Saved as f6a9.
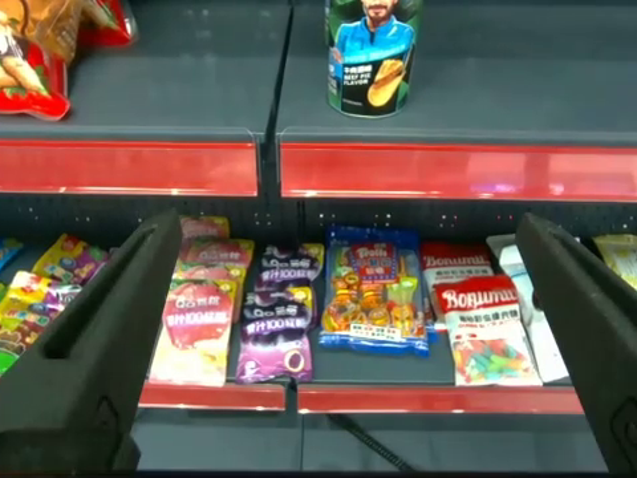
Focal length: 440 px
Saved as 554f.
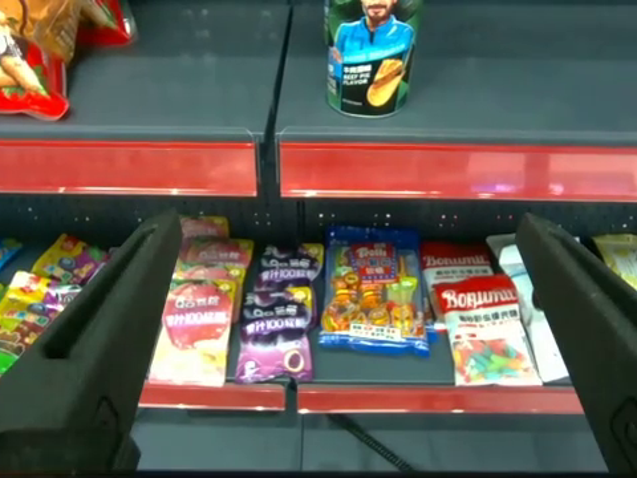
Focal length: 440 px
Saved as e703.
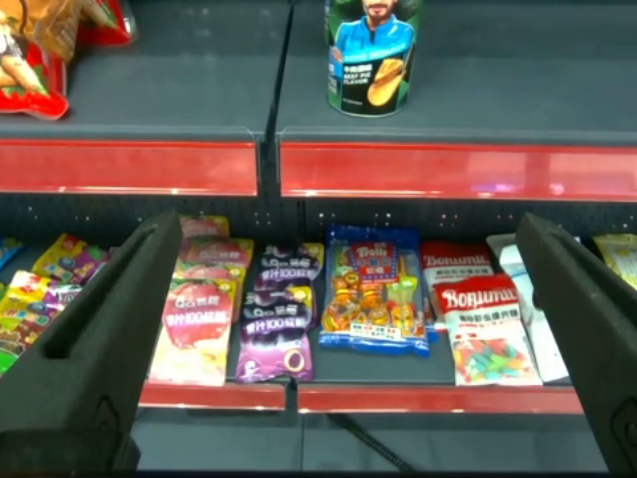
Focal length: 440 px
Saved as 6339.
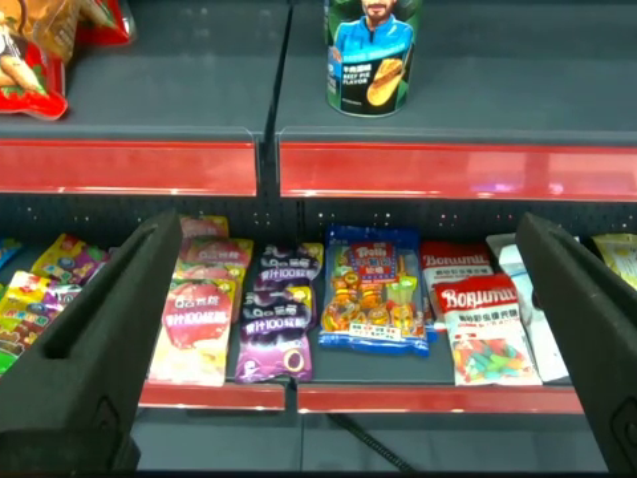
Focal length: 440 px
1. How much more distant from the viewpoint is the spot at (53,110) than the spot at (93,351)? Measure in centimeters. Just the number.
24.8
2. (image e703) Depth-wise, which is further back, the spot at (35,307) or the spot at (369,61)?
spot at (35,307)
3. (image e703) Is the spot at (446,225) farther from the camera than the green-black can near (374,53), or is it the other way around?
spot at (446,225)
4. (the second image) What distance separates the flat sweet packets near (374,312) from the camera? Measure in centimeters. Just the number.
64.5
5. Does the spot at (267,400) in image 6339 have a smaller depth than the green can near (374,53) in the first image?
Nope.
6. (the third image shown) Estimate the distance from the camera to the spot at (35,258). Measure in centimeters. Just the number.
77.3
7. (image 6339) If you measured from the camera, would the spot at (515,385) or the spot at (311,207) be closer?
spot at (515,385)
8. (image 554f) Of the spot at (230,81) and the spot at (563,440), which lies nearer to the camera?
spot at (230,81)
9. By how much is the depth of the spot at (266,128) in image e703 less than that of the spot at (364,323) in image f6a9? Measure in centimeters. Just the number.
31.0
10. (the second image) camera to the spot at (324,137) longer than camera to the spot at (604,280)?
Yep.
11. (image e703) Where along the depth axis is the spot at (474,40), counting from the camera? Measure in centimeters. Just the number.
44.5
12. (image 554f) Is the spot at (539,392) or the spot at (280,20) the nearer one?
spot at (280,20)
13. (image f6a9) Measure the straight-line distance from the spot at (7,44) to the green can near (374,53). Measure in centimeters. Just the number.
27.2
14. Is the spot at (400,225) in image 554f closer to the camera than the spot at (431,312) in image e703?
Nope.
